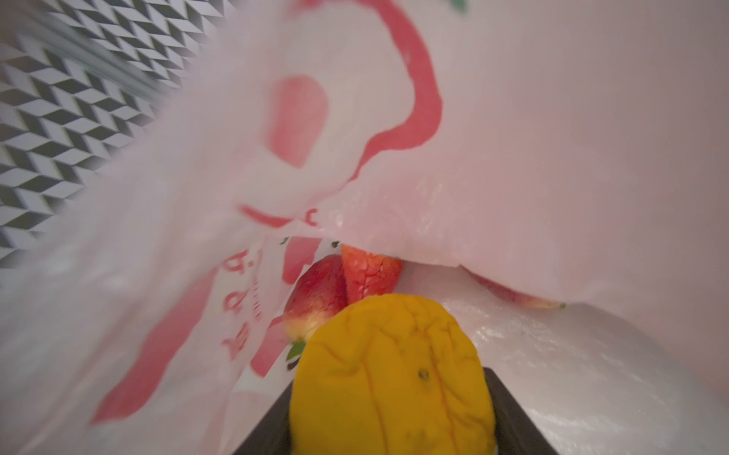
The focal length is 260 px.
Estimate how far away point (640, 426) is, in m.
0.125
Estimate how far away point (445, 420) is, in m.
0.068
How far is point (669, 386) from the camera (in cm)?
12.3
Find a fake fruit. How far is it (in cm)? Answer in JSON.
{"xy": [390, 355], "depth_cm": 7.3}
